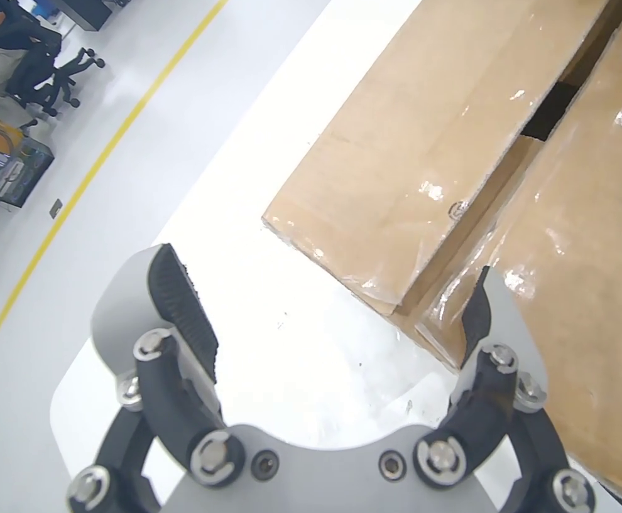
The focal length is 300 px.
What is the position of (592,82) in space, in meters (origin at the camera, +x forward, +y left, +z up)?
(0.133, -0.143, 0.089)

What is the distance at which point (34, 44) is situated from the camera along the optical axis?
2.077 meters

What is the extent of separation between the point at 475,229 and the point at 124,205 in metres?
1.897

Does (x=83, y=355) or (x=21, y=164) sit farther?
(x=21, y=164)

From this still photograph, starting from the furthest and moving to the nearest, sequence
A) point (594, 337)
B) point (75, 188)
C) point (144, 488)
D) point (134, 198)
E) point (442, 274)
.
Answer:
point (75, 188)
point (134, 198)
point (442, 274)
point (594, 337)
point (144, 488)

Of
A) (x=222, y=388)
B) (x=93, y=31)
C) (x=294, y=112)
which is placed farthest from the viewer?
(x=93, y=31)

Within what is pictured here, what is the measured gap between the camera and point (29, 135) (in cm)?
228.3

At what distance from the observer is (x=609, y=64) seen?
0.131 m

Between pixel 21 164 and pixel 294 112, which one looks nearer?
pixel 294 112

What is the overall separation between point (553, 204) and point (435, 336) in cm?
8.2

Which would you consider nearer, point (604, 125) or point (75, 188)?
point (604, 125)

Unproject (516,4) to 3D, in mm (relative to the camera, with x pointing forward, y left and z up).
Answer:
(163, -125, 155)

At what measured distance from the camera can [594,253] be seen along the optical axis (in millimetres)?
114

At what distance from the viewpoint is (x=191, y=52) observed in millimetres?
1856

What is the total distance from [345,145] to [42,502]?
83.64 inches

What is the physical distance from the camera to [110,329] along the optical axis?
91 mm

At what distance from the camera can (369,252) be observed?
0.535ft

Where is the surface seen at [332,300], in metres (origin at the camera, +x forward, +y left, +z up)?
(0.345, -0.025, -0.050)

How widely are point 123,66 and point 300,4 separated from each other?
1514mm

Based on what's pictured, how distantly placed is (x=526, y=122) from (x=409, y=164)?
0.062 m

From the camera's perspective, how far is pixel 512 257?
0.128 metres

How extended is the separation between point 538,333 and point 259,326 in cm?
31.0

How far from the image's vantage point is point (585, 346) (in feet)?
0.355
